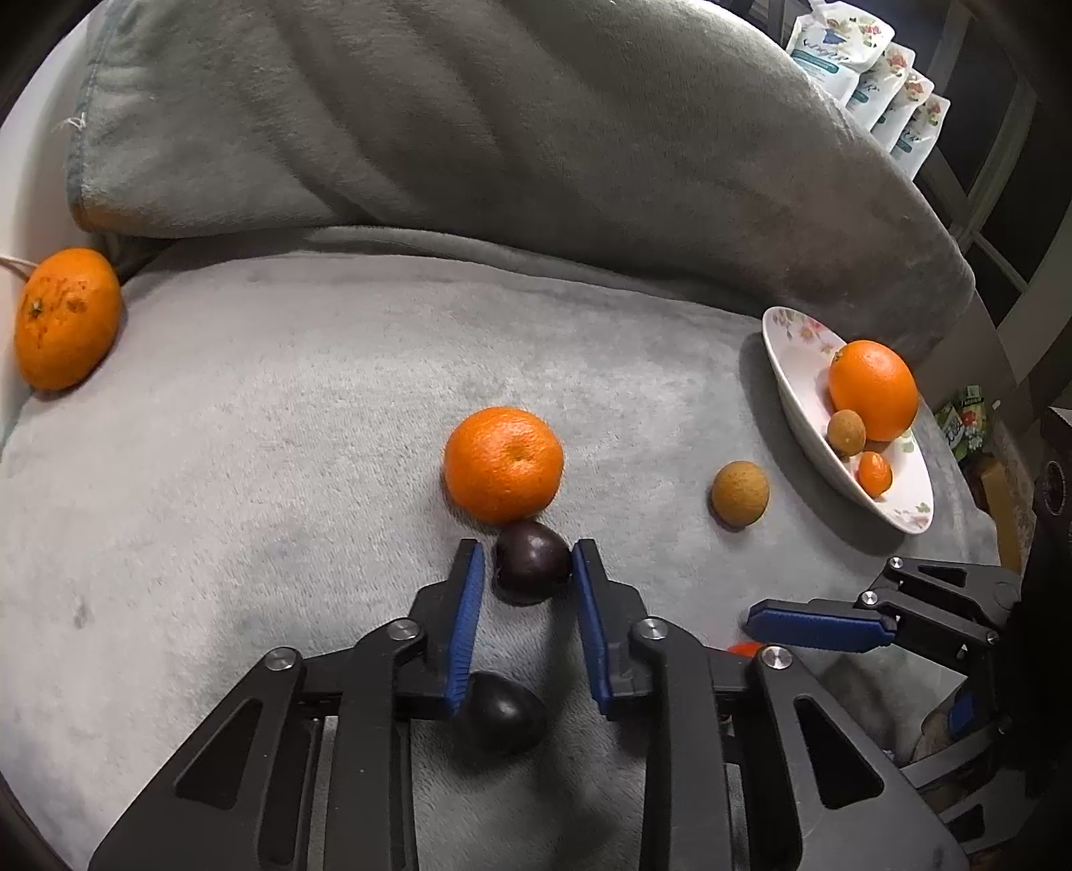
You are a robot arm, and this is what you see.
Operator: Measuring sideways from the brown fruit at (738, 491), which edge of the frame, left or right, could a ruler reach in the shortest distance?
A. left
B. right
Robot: B.
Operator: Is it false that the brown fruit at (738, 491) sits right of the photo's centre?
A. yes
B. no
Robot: B.
